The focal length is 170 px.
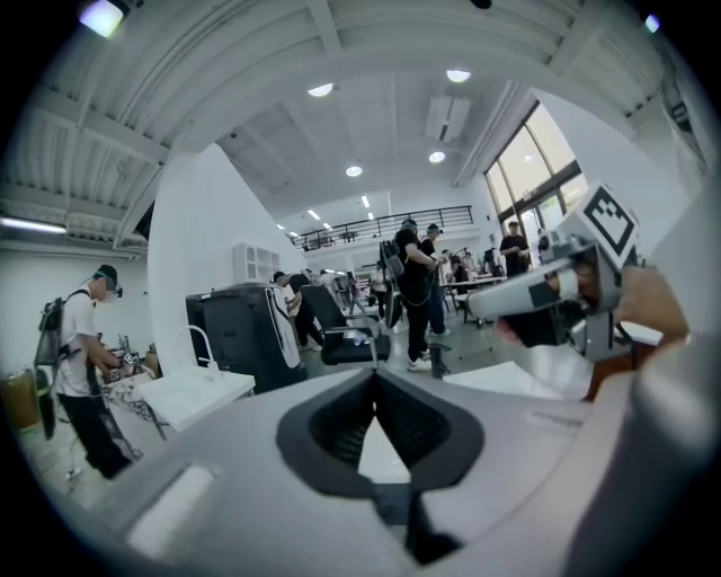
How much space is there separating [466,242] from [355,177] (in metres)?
4.743

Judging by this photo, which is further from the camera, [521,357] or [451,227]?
[451,227]

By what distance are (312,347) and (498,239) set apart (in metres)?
5.860

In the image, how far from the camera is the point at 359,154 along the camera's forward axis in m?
4.918

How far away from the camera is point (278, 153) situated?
14.469 feet

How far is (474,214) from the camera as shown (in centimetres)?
539.5

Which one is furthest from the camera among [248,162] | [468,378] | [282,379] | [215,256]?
[248,162]

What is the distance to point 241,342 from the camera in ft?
3.345

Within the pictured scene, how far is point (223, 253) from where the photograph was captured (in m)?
2.094

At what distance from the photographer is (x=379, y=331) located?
154.8 cm

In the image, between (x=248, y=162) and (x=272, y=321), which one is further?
(x=248, y=162)

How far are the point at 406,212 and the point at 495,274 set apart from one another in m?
3.795

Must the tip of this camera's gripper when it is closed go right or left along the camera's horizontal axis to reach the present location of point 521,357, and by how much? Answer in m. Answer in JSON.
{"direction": "right", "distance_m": 1.468}

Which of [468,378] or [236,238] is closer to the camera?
[468,378]

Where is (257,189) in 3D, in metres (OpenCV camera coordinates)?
(-4.532, -3.939, 5.691)

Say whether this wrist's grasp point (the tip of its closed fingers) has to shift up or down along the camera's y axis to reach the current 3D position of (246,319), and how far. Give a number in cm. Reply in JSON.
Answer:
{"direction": "down", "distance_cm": 19.0}

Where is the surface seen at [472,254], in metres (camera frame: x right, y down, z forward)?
(3.831, -1.176, 5.641)

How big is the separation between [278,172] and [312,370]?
6748 millimetres

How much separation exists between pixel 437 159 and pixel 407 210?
2.111 meters

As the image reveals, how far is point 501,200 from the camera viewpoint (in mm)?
4178

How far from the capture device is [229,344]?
39.37 inches

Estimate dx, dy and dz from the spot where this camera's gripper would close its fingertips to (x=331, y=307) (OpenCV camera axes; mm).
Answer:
(-329, 132, 1357)

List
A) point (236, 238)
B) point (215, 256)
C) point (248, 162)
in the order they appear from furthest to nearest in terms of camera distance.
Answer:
point (248, 162) → point (236, 238) → point (215, 256)

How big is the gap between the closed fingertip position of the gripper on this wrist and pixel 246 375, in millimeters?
1038

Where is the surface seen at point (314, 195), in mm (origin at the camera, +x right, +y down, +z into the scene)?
(-2088, -3546, 6033)

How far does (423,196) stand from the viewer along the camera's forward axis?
5916mm

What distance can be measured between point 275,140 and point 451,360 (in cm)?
678.6
